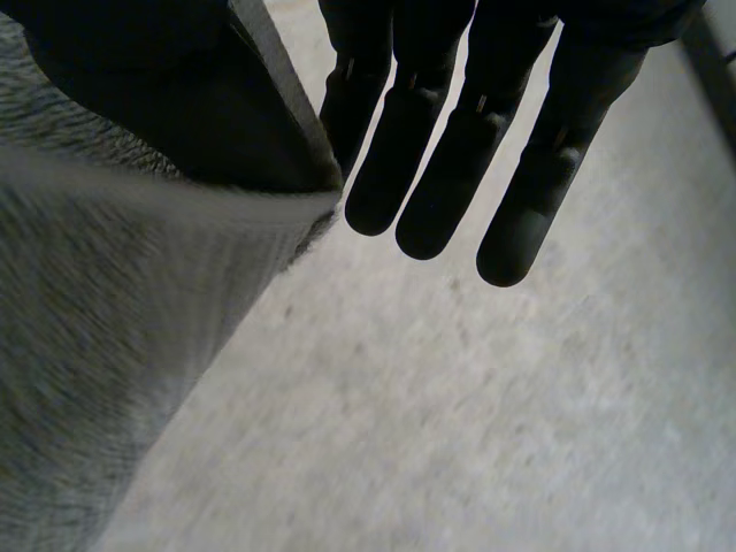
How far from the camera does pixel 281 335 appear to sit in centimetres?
56.6

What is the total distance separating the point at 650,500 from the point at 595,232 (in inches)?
19.52

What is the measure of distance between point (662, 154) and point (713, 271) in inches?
11.40

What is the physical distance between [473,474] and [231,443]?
13.88 inches

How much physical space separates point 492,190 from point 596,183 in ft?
0.879

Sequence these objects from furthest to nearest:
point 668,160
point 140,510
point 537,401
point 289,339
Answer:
point 668,160 > point 537,401 > point 289,339 > point 140,510

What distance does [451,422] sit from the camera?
654 millimetres

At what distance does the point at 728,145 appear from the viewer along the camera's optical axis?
1.117 meters

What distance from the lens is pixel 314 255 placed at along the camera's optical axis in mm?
603

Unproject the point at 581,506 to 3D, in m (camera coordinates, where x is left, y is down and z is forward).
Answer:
(-0.356, 0.384, 0.736)

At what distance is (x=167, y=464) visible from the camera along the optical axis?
48.9cm

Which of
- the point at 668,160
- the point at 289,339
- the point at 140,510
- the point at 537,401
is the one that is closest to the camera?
the point at 140,510

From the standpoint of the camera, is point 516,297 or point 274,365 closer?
point 274,365

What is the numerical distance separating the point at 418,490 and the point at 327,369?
0.212m

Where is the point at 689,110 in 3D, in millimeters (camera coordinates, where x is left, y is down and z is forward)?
(-771, -383, 1063)

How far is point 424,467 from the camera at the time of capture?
0.624 meters

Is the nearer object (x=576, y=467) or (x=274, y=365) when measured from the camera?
(x=274, y=365)

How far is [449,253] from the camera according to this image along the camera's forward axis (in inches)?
27.50

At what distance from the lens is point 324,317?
0.594 m

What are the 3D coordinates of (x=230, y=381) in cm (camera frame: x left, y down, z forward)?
(15.7, 12.8, 53.1)

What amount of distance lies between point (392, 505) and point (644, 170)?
84.5 cm

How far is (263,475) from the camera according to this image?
1.740ft

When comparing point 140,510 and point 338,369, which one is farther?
point 338,369
